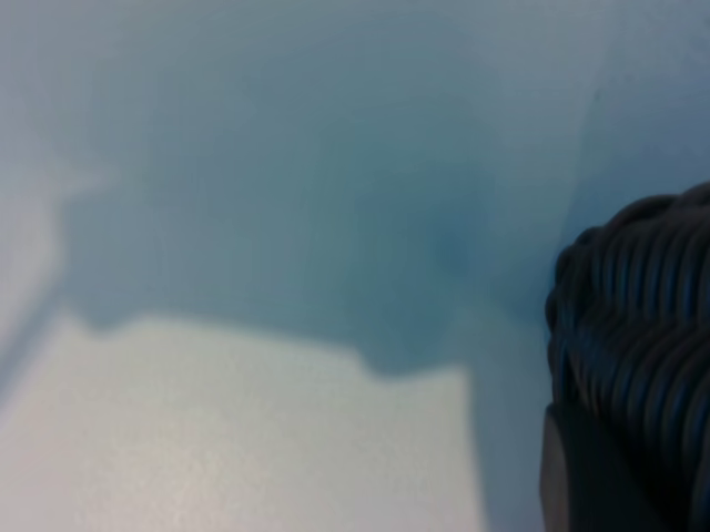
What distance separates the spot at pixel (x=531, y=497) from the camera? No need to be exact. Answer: 6 inches
